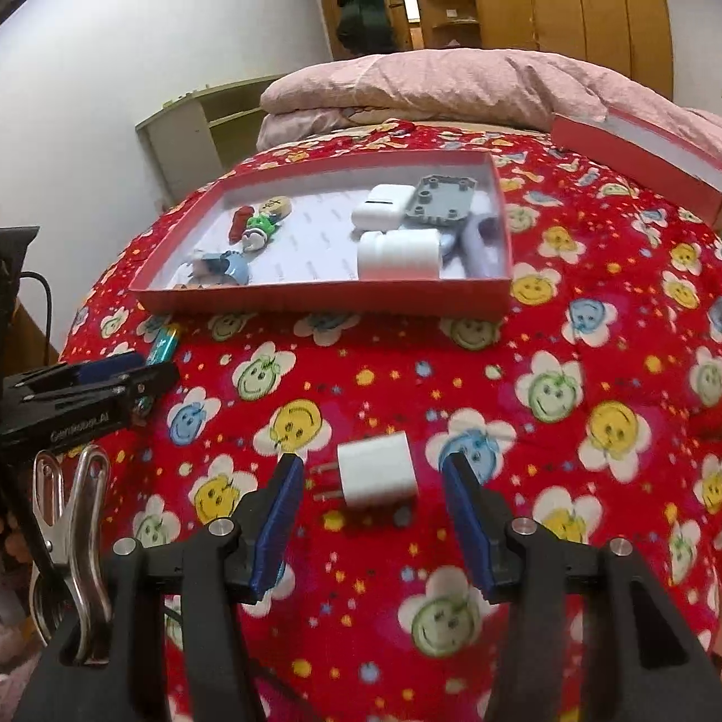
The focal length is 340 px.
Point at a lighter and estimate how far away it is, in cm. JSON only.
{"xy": [167, 342], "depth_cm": 21.1}
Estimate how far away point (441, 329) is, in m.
0.188
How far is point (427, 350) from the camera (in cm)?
18.2
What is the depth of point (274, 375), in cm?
18.8
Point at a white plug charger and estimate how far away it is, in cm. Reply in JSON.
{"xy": [378, 478], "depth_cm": 12.1}
